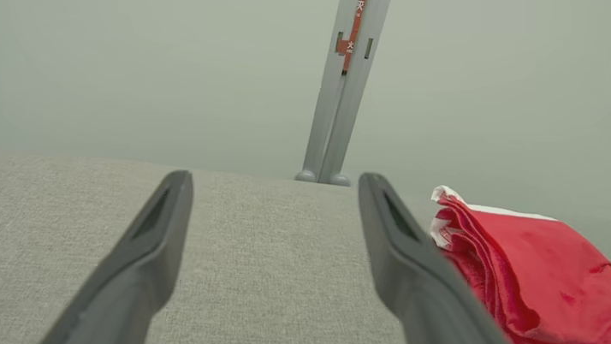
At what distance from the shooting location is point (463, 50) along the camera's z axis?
29.32 inches

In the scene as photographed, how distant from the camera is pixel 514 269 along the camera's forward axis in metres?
0.303

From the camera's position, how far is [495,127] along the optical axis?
0.823 metres

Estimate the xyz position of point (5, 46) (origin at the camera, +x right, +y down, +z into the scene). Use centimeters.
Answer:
(-49.5, -20.9, 63.3)

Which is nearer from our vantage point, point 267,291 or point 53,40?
point 267,291

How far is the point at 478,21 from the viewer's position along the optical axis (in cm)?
72.6

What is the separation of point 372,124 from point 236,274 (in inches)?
21.01

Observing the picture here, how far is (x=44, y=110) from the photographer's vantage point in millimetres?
688

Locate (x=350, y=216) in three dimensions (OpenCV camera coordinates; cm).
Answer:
(4.5, 4.4, 42.8)

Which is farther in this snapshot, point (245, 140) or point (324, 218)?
point (245, 140)

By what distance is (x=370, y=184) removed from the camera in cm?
10.2

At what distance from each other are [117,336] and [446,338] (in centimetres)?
5.2

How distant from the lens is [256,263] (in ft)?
1.073

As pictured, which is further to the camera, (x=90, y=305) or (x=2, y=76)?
(x=2, y=76)

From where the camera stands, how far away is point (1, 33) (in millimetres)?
623

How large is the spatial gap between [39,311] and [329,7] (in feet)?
1.965

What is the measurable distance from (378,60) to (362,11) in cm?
8.8

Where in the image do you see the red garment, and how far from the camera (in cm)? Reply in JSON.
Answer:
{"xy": [558, 293], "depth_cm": 30.1}
